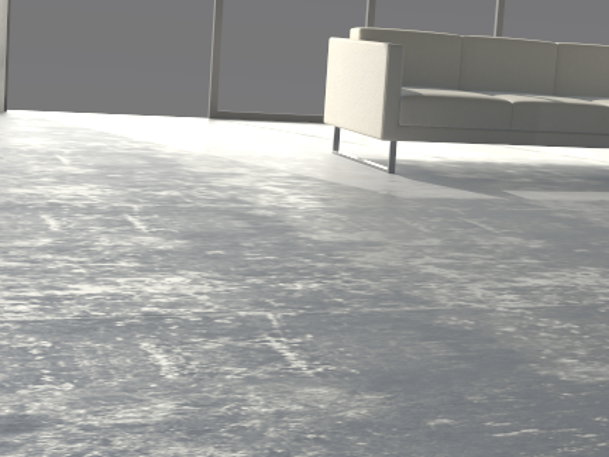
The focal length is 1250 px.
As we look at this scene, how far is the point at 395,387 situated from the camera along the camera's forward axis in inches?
92.6

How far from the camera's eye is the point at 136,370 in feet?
7.81

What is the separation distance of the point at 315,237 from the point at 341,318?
1055 mm

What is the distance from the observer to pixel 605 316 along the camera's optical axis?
3.03 m

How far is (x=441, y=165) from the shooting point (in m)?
6.21

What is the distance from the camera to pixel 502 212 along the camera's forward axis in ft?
15.5

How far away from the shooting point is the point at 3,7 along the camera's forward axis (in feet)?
24.2

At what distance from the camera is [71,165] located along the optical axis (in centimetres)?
528

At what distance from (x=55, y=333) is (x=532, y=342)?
1.01m

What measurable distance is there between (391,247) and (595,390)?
1.48 m

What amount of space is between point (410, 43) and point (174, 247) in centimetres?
297

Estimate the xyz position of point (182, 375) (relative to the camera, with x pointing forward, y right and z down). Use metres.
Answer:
(2.36, -0.22, 0.27)

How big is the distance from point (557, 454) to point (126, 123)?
5.59 meters

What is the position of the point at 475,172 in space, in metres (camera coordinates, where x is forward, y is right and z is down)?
(5.99, 0.83, -0.27)

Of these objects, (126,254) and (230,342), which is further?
(126,254)

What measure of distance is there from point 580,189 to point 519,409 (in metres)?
3.49

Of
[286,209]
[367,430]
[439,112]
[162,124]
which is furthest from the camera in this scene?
[162,124]

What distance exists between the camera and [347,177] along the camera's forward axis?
550 centimetres

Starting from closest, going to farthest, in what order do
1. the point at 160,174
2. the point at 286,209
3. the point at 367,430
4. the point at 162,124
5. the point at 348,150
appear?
the point at 367,430
the point at 286,209
the point at 160,174
the point at 348,150
the point at 162,124

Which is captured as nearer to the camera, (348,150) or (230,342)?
(230,342)

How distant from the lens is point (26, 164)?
5234 millimetres

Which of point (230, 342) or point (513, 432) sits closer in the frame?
point (513, 432)

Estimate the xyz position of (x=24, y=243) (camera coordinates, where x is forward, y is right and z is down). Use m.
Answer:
(3.55, -0.76, 0.04)
